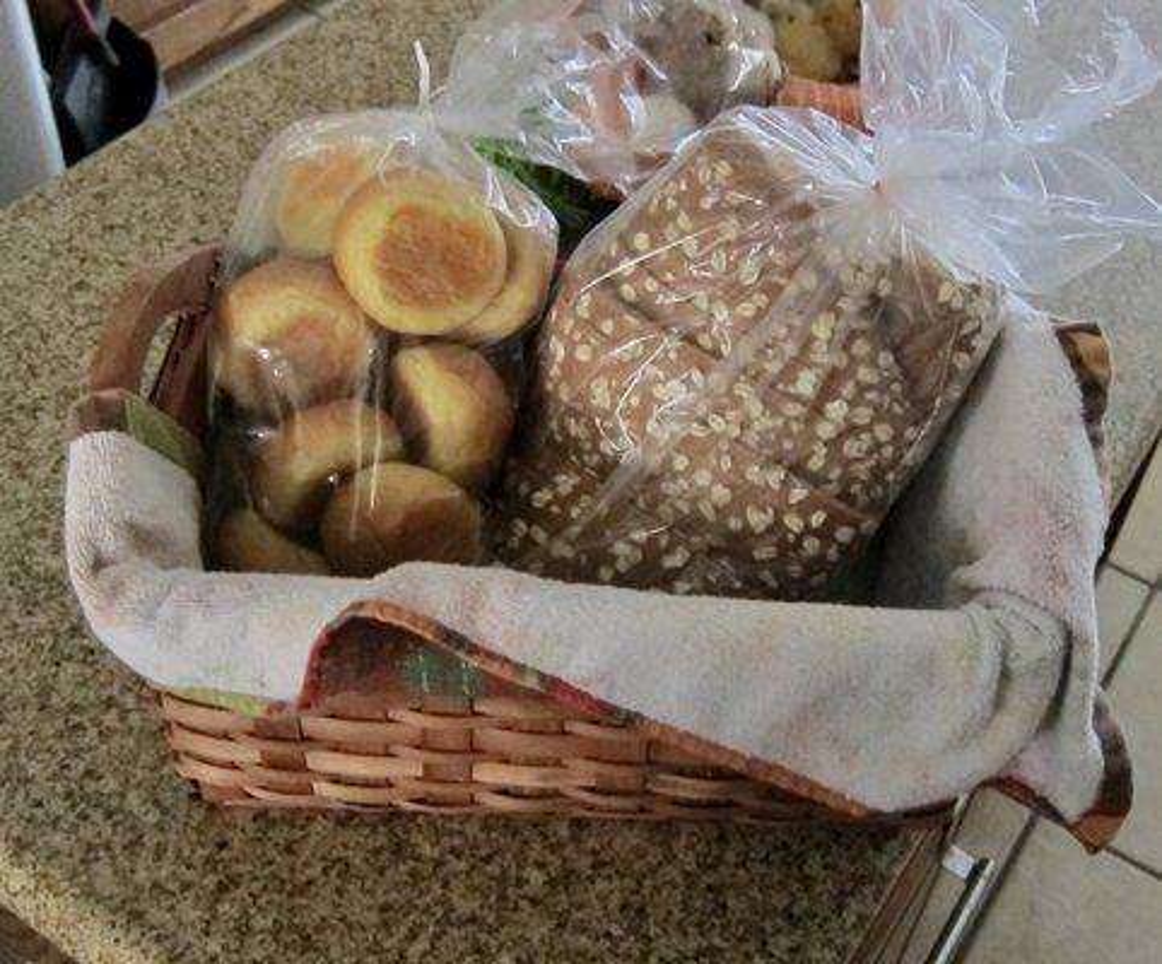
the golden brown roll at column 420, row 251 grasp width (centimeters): 7.9
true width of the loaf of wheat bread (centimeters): 18.4
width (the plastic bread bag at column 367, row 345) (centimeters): 13.8
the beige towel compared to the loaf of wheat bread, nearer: beige towel
